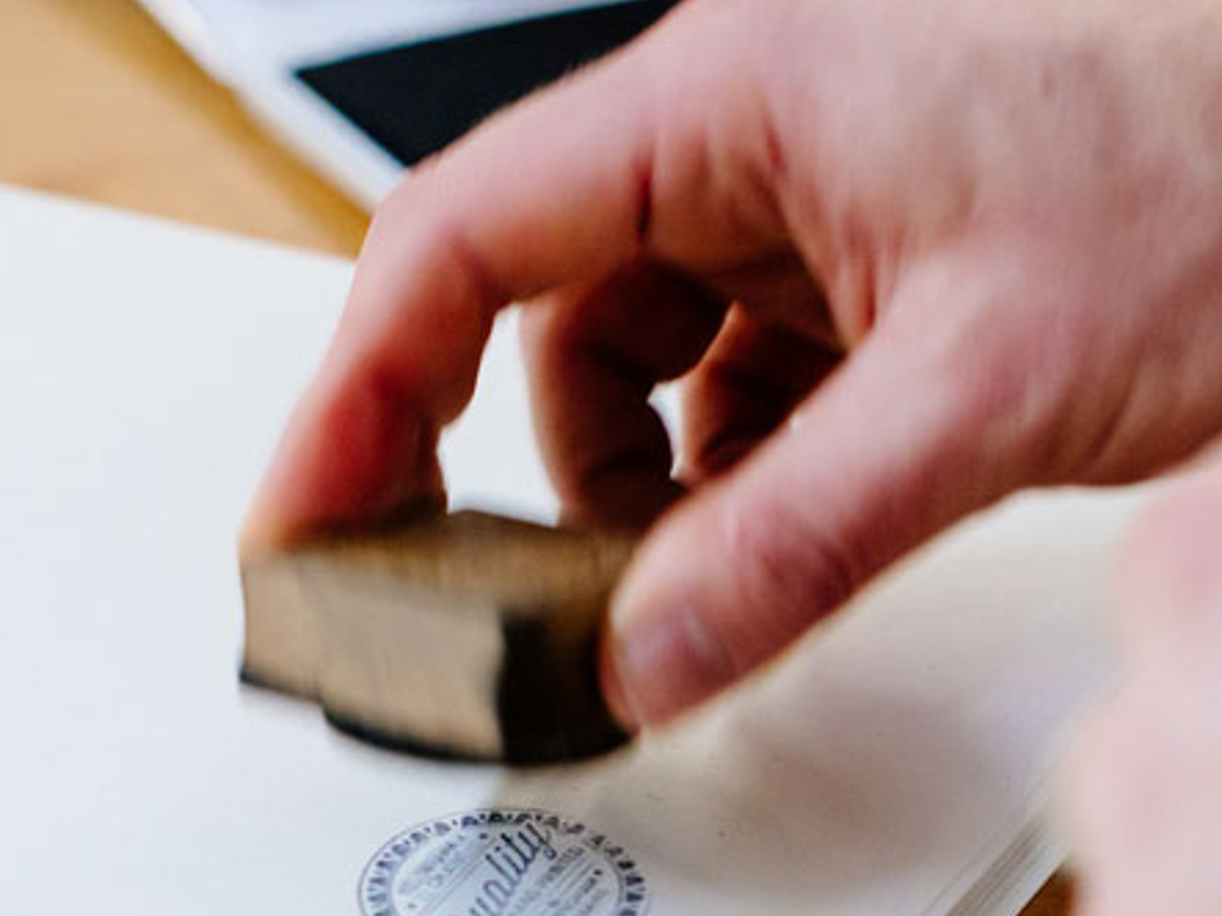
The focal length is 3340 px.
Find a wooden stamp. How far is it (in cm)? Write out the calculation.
Location: (442, 635)
Endpoints: (246, 613), (597, 652)
Span in the image = √((597 - 246)² + (652 - 613)²) = 353 px
Real span ≈ 4.6 cm
Distance = focal length × real span / span in the image = 3340 × 4.6 / 353 = 43.5 cm
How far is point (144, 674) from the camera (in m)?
0.49
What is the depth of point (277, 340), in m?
0.58
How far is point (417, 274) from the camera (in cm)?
46.8
